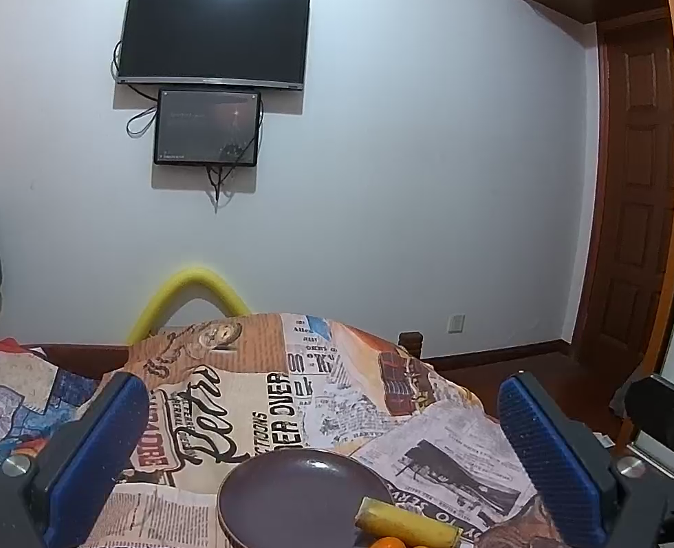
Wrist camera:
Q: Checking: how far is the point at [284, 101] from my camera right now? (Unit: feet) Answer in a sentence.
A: The camera is 5.2 feet from the point at [284, 101].
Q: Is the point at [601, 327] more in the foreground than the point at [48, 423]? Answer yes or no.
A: No.
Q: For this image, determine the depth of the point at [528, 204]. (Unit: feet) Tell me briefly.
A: 6.7 feet from the camera.
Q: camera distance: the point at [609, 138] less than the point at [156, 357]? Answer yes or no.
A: No.
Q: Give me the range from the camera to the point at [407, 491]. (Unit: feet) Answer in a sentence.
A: The point at [407, 491] sits about 1.5 feet away.
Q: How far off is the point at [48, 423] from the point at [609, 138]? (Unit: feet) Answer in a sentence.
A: I'd say 8.9 feet.
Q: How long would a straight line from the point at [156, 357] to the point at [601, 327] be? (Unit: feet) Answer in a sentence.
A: The distance is about 7.4 feet.
